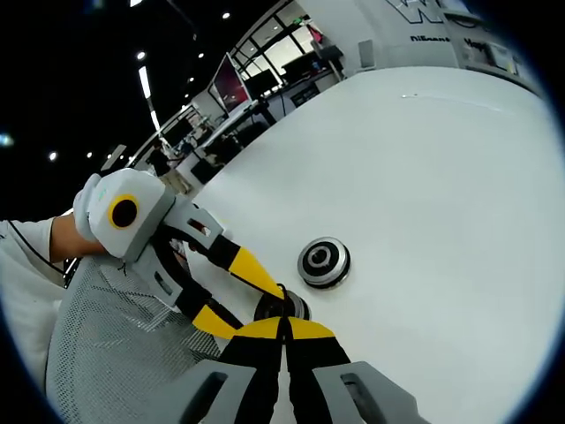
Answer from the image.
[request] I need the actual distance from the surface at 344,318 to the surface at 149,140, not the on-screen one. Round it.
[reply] around 620 centimeters
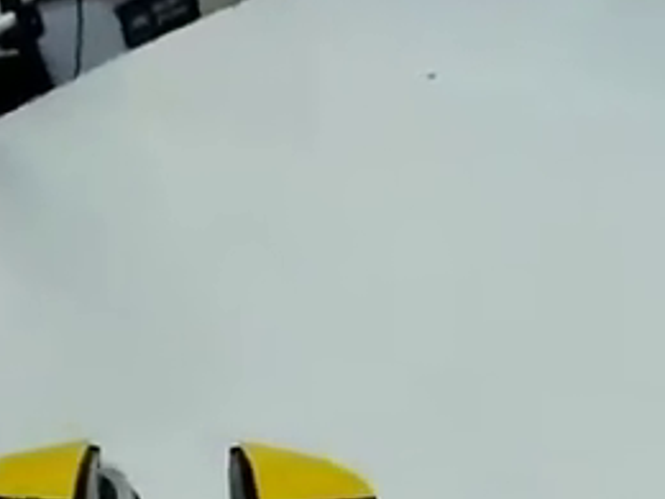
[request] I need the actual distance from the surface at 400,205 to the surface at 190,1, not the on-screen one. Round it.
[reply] around 219 centimeters
